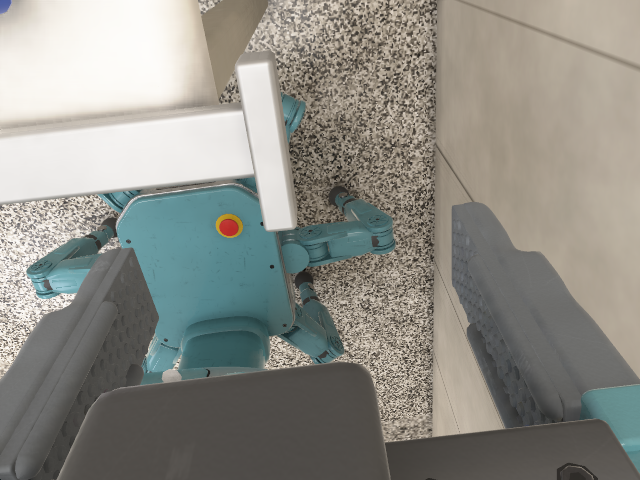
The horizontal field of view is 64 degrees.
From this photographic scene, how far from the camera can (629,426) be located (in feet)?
0.253

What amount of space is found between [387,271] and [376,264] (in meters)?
0.036

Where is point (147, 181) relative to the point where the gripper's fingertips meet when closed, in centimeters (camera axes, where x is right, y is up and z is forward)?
(-8.7, 3.9, 11.9)

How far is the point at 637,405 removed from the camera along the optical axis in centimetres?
8.0

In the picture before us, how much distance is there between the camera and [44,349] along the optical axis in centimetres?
11.4

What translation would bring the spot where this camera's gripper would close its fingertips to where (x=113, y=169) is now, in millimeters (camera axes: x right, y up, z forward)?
(-104, 45, 115)

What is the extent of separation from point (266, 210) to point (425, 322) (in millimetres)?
1159

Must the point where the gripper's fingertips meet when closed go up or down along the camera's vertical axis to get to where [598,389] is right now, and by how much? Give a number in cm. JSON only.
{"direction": "down", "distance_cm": 1.7}

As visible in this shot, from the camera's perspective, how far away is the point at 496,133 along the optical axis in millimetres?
712

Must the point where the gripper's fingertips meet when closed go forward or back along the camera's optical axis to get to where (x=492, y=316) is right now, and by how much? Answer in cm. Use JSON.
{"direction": "back", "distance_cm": 4.7}

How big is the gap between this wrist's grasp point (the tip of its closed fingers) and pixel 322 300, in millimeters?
1164

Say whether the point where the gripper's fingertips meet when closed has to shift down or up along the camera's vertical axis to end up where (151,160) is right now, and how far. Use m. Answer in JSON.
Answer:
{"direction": "up", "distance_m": 0.050}

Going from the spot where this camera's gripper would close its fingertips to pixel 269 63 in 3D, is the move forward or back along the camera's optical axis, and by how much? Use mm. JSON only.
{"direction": "forward", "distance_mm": 73}

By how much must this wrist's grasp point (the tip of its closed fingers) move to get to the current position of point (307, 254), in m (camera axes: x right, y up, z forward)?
(-0.016, -0.019, 0.789)

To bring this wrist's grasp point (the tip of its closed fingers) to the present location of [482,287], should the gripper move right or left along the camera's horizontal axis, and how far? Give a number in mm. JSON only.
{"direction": "right", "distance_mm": 44}

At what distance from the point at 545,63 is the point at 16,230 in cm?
115.5

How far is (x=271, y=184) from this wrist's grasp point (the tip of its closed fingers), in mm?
110

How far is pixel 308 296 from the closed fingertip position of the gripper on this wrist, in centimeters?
104.3

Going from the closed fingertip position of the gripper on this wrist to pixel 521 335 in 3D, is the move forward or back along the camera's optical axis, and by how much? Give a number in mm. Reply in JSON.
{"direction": "back", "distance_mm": 58}

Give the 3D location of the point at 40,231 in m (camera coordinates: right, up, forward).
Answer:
(-0.652, 0.020, 1.186)
